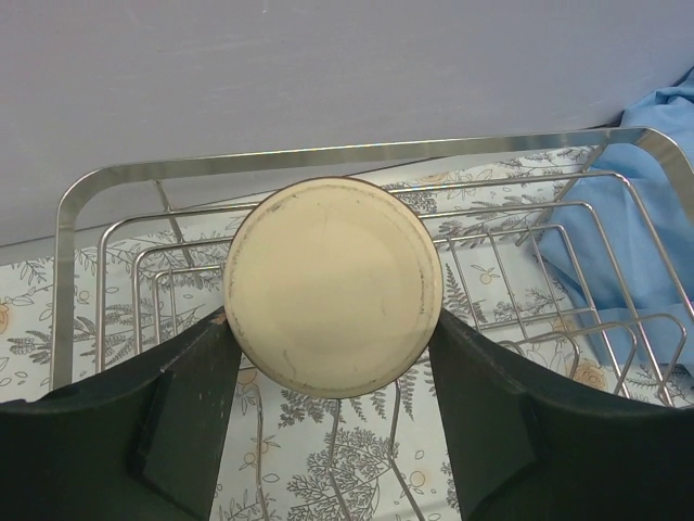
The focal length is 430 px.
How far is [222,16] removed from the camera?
7.54 inches

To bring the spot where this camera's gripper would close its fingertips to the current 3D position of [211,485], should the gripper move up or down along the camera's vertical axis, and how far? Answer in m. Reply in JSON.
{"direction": "down", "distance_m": 0.042}

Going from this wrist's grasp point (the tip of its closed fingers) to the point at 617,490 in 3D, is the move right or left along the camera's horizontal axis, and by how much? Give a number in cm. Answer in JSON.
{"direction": "right", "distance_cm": 3.6}

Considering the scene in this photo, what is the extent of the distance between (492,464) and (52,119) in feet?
0.792

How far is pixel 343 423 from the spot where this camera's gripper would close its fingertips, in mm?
138

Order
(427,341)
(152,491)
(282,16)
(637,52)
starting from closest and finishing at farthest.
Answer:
(152,491) < (427,341) < (282,16) < (637,52)

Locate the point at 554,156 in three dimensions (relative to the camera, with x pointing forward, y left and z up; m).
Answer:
(0.359, -0.184, 0.091)

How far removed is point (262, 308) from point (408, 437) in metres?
0.184

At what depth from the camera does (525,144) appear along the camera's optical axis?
24.8cm

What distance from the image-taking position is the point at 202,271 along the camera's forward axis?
281 mm

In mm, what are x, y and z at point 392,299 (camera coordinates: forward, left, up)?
(123, -15, -10)

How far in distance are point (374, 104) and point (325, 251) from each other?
187 mm

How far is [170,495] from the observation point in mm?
87

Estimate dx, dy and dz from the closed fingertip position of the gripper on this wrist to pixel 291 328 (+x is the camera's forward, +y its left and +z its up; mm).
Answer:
(-28, 12, 0)

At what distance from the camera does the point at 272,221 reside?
12.3 cm

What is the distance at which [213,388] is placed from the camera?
11.4cm

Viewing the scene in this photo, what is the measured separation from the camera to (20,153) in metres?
0.221

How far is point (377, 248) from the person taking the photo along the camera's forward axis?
0.406 ft

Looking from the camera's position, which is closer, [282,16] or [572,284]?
[282,16]

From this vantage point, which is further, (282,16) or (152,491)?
(282,16)

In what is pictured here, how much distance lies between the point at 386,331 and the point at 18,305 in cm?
25.0

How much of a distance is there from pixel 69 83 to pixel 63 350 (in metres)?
0.124

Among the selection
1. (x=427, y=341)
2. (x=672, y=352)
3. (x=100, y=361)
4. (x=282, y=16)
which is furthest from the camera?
(x=672, y=352)

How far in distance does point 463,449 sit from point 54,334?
0.482 feet

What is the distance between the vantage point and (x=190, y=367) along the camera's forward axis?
97 mm

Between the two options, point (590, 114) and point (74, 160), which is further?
point (590, 114)

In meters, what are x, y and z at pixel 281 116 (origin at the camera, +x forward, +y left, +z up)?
(0.260, 0.035, 0.090)
